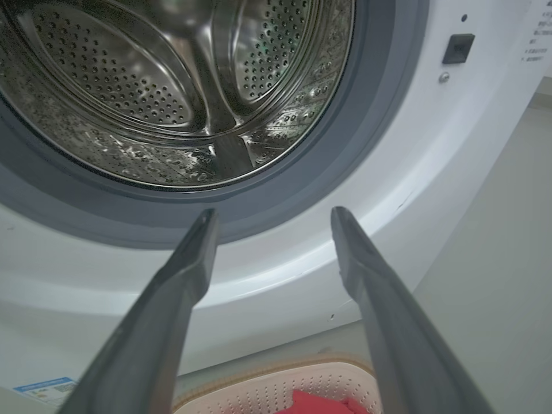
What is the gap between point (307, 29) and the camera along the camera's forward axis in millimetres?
549

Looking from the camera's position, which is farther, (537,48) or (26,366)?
(26,366)

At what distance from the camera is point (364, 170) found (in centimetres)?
28.7

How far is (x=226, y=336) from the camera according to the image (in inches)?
15.82

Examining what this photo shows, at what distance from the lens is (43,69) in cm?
46.3

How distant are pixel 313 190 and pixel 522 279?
61.7 cm

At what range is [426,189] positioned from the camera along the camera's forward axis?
300mm

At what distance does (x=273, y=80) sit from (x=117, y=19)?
0.973 feet

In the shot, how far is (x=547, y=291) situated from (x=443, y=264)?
21.0 centimetres

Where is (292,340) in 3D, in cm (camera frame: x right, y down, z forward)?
(2.9, 23.1, 49.3)

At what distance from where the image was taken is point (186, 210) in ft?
0.98

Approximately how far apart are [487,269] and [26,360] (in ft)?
2.66

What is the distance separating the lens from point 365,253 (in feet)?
0.27

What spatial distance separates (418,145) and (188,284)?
0.889 feet

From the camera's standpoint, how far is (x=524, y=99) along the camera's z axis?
0.25 m

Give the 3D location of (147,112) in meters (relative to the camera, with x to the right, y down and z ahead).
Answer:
(-0.257, -0.189, 0.563)

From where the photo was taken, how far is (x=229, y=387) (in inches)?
14.00

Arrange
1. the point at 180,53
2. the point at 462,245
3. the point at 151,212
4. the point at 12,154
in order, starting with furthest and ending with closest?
the point at 462,245, the point at 180,53, the point at 151,212, the point at 12,154

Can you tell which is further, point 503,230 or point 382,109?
point 503,230

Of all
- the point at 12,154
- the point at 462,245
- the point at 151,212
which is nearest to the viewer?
the point at 12,154

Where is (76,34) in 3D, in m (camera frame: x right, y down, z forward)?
(-0.327, -0.283, 0.449)

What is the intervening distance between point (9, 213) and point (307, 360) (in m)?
0.34

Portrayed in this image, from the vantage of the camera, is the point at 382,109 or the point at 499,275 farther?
the point at 499,275
